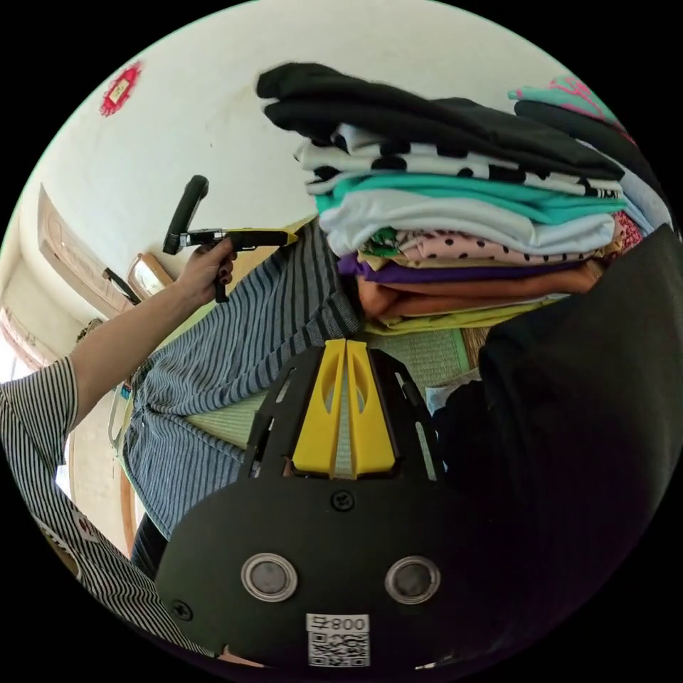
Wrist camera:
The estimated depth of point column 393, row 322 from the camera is twenty-two centimetres.
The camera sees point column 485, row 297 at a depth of seventeen centimetres.
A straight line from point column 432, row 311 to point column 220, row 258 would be thirty-one centimetres long.
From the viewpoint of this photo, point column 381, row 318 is twenty-one centimetres away.
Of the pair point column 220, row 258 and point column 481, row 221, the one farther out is point column 220, row 258.
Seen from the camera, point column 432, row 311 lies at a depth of nineteen centimetres.
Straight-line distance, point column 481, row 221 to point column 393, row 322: fourteen centimetres.
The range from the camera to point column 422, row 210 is twelve centimetres.
